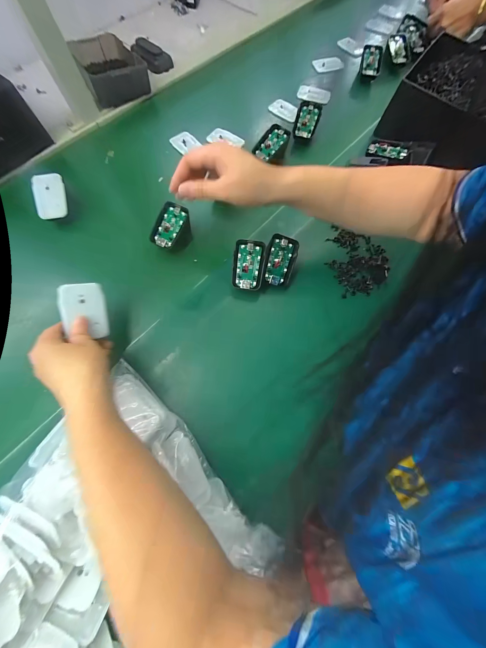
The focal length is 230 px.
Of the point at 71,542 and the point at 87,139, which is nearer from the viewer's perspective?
the point at 71,542

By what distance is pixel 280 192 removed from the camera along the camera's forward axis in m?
0.263

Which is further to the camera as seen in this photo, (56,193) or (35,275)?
(35,275)

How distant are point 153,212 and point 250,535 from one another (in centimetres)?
83.1

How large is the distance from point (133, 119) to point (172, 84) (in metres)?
0.115

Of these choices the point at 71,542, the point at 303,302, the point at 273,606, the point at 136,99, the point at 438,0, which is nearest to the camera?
the point at 273,606

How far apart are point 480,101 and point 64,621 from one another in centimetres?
85.7

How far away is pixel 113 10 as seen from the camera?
0.846 meters

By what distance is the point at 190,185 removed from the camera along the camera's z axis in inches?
10.67

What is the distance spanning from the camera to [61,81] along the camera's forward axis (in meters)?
0.414

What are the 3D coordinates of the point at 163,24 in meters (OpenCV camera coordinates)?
(-0.194, -0.732, 0.574)

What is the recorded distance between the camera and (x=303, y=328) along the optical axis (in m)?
0.343

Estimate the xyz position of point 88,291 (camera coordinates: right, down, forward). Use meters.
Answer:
(-0.188, -0.040, 0.285)

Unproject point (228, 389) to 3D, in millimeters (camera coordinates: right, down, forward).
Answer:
(-20, 89, 322)

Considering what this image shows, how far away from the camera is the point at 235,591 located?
0.160 m

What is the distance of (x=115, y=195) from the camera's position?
0.664 m

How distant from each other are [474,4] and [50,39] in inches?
33.63

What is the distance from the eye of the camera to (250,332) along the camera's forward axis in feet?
1.158

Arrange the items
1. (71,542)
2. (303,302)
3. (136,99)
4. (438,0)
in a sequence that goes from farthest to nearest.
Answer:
1. (438,0)
2. (136,99)
3. (303,302)
4. (71,542)

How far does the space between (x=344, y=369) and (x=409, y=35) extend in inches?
32.08

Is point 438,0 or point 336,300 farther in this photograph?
point 438,0

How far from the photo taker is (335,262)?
1.212 ft
